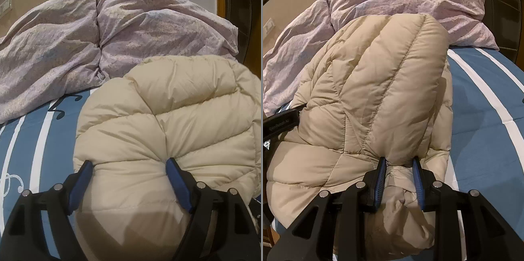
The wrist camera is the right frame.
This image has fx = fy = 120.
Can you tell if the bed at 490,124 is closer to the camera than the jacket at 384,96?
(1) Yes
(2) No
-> (2) No
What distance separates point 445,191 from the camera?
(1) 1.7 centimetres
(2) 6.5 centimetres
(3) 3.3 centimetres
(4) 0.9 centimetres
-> (2) 6.5 centimetres
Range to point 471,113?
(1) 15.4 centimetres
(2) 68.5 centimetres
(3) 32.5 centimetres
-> (1) 15.4 centimetres
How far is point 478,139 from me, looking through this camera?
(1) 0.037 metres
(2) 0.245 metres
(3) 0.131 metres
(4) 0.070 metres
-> (3) 0.131 metres
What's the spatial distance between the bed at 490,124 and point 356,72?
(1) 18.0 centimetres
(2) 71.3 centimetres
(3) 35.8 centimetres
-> (1) 18.0 centimetres
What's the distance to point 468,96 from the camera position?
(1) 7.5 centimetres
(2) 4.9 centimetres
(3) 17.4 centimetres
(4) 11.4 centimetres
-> (3) 17.4 centimetres
